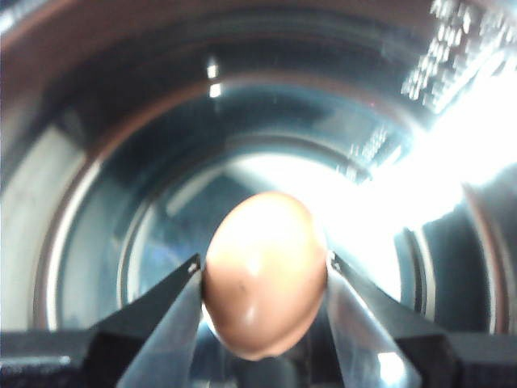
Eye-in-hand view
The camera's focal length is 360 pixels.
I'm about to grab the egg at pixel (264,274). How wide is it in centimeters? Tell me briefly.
Somewhere near 4.0 cm.
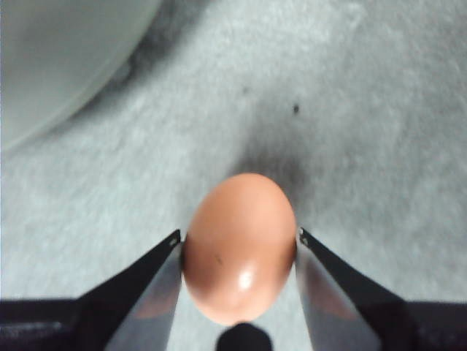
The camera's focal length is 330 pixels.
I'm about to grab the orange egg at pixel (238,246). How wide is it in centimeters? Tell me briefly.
Somewhere near 3.8 cm.
